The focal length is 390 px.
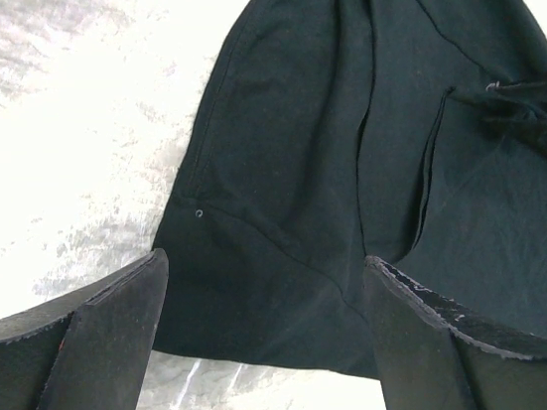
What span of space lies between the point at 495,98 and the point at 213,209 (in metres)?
0.287

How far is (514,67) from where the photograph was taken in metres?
0.374

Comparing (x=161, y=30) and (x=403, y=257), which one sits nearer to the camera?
(x=161, y=30)

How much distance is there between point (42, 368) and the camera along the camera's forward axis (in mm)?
72

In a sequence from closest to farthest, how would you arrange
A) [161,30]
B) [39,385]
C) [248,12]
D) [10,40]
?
[39,385] < [10,40] < [161,30] < [248,12]

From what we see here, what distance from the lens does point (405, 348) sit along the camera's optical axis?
9.8 cm

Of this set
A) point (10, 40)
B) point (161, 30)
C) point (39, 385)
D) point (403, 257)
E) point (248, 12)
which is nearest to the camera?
point (39, 385)

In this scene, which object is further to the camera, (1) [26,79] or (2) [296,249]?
(2) [296,249]

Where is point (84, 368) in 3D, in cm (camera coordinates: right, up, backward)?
(-4.3, -3.7, -8.8)

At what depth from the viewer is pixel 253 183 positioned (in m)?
0.254

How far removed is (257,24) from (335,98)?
2.84 inches

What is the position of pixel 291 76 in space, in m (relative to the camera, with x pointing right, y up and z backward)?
(0.012, 0.088, -0.269)

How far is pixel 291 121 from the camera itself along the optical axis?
27.0 cm

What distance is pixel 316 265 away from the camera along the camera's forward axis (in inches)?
10.60

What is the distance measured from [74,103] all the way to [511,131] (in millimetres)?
328

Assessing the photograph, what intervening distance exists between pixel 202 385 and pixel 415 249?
20.2 cm

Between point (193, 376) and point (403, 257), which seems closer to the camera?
point (193, 376)

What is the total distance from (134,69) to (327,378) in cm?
25.3

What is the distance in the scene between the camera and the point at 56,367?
76 mm

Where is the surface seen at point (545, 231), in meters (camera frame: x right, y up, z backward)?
(0.309, -0.030, -0.431)

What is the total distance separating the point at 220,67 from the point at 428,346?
0.213m

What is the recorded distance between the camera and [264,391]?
26.8 centimetres

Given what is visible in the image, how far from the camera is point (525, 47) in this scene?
0.370 meters
